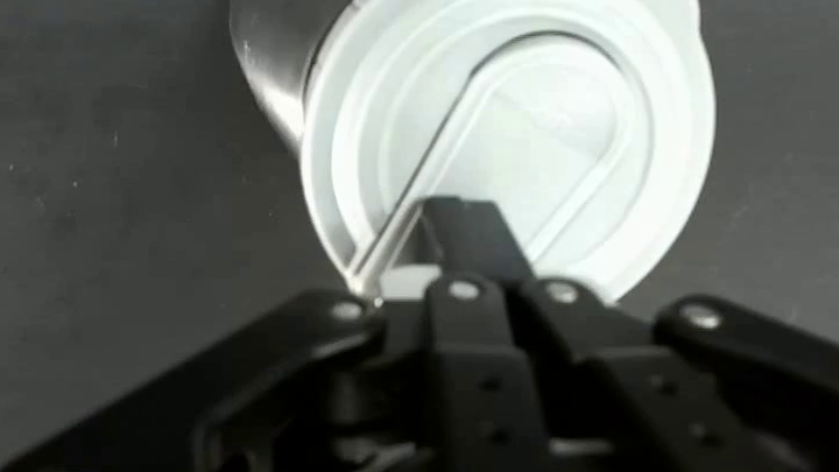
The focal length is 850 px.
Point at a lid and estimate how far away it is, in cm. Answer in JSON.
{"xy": [510, 89], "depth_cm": 17.1}
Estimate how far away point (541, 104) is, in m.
0.173
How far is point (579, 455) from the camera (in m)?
0.096
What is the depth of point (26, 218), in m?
0.409
